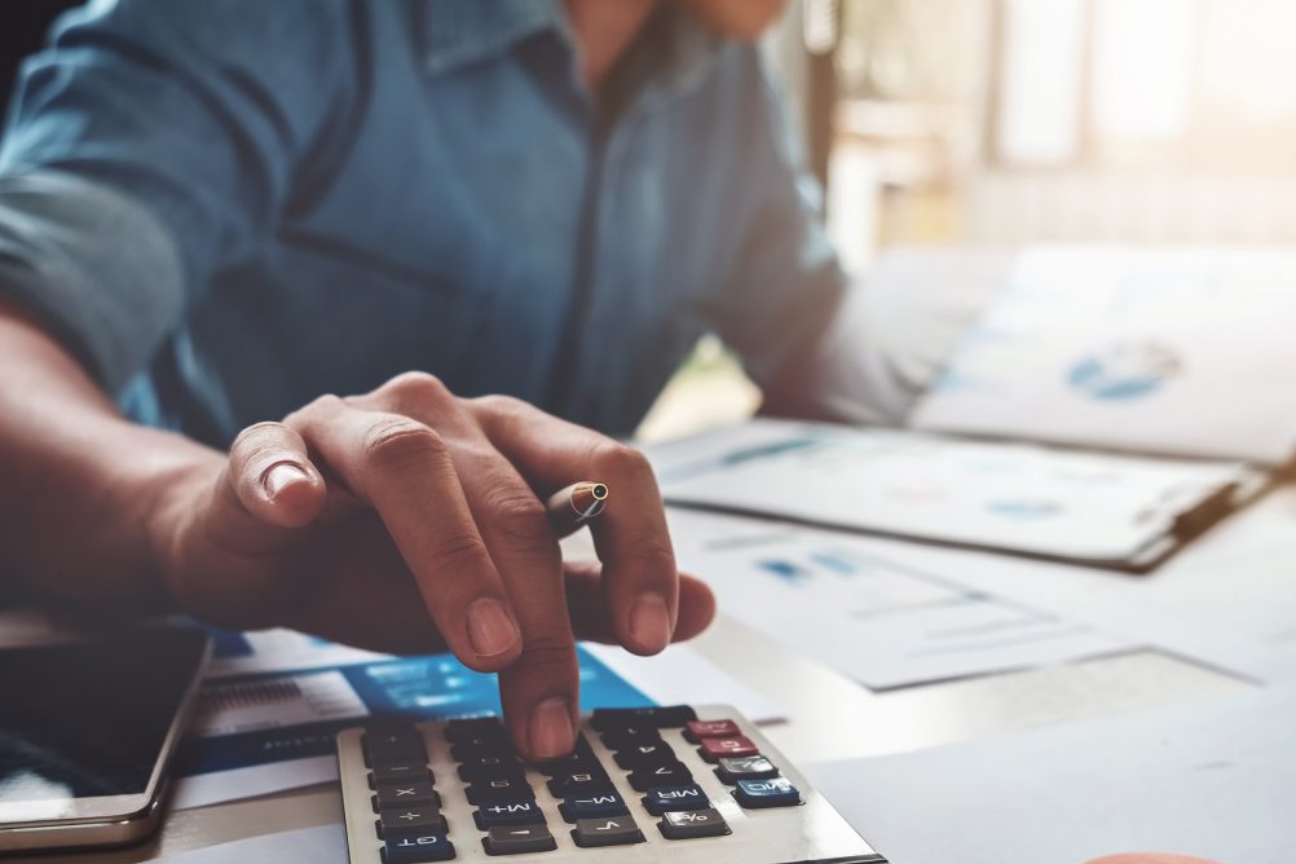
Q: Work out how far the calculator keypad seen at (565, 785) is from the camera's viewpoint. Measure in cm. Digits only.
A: 48.2
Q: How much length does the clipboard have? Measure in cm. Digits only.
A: 30.7
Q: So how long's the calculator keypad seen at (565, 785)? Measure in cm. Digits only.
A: 10.9
